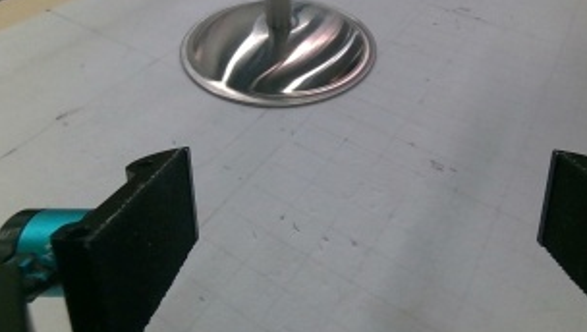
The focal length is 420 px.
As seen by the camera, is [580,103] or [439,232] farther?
[580,103]

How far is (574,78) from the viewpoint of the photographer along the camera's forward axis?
0.985 ft

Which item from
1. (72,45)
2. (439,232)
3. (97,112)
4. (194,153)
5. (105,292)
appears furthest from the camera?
(72,45)

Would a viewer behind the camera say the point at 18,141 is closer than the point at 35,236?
No

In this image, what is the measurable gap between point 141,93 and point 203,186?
0.096m

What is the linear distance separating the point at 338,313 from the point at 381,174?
0.281 feet

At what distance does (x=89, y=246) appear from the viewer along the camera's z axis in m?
0.067

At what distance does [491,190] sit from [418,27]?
175mm

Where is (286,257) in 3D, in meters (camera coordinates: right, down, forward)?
(-0.003, 0.044, 0.205)

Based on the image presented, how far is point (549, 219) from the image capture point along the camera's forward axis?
7.6cm

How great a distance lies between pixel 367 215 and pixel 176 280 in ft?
0.323

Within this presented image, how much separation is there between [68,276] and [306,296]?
137 millimetres

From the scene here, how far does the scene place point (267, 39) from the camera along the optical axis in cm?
31.8

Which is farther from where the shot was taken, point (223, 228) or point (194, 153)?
point (194, 153)

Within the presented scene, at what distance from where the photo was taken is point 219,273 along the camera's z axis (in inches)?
7.89

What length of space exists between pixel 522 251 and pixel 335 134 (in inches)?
4.87

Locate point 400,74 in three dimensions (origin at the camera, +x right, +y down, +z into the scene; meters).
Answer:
(0.079, -0.068, 0.302)

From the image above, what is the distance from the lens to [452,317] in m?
0.183

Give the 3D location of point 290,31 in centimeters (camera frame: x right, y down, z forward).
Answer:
(-0.2, -10.5, 32.4)

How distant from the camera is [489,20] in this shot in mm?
355

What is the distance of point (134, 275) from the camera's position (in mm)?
79

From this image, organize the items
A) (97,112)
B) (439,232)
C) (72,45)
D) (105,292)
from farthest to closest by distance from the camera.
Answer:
(72,45) → (97,112) → (439,232) → (105,292)

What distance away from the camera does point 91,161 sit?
0.814 feet
